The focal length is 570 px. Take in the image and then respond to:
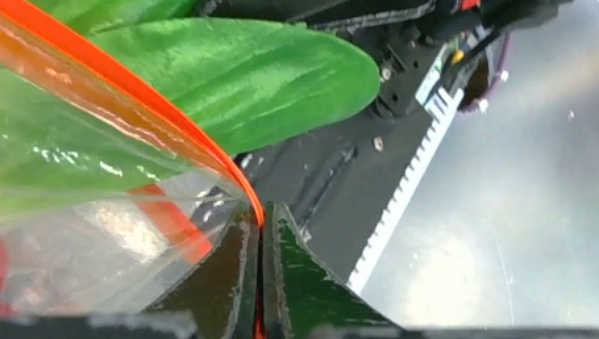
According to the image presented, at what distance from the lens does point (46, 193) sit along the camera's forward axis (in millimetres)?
142

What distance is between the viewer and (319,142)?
0.406 m

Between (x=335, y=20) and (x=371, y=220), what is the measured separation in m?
0.263

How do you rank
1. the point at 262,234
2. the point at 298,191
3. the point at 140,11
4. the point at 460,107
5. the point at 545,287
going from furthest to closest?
the point at 545,287 > the point at 460,107 > the point at 298,191 > the point at 140,11 > the point at 262,234

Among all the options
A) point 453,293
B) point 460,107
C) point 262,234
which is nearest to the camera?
point 262,234

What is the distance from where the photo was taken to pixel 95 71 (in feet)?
0.398

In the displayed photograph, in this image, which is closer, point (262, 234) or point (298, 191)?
point (262, 234)

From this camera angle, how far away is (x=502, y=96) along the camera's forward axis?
0.540 metres

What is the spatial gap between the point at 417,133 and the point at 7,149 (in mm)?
368

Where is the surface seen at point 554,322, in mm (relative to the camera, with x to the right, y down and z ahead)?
(234, 140, 541)

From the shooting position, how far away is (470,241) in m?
0.487

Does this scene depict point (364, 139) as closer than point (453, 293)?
Yes

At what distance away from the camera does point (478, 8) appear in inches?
16.10

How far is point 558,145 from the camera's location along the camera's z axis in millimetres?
584

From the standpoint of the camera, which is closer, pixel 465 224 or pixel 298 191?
pixel 298 191

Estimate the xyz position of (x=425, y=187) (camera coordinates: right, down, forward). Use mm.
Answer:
(101, 14, 464)

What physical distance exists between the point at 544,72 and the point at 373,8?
0.466 metres

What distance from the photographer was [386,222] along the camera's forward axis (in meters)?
0.434

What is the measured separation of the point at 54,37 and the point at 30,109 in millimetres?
27

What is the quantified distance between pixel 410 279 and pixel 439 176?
9.0cm

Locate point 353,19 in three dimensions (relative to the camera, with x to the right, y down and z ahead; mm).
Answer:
(17, -48, 180)

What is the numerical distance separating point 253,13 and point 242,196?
0.195 feet

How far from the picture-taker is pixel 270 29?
0.165 metres
